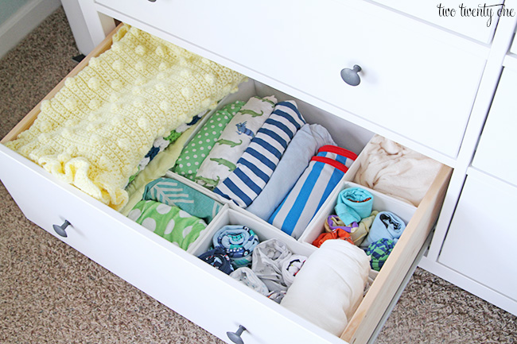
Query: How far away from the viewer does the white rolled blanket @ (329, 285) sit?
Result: It's 152.4 cm away.
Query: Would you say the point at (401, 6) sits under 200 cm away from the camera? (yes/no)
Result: Yes.
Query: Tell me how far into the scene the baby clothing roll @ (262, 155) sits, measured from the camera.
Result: Looks like 179.2 cm.
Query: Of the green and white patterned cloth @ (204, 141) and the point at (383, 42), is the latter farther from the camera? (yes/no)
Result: No.
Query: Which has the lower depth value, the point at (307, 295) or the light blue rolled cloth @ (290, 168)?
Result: The nearer one is the point at (307, 295).
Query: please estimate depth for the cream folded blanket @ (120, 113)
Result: The depth is 167.0 cm.
